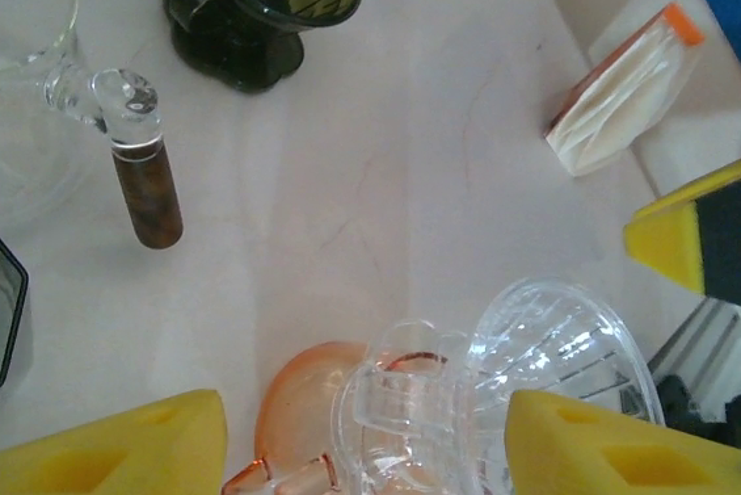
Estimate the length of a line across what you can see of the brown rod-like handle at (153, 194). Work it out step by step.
Physical size ≈ 2.1 cm
Edges: (125, 201), (175, 189)
Apparent size = √((175 - 125)² + (201 - 189)²) = 51 px
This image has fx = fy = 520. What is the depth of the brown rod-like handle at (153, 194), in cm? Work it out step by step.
Depth = focal length × physical size / apparent size = 520 × 2.1 / 51 = 21.4 cm
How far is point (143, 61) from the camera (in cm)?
30.8
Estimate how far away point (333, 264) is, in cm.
33.6
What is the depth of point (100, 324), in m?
0.249
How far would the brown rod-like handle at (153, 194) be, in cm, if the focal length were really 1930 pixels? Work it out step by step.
Depth = focal length × physical size / apparent size = 1930 × 2.1 / 51 = 79.5 cm
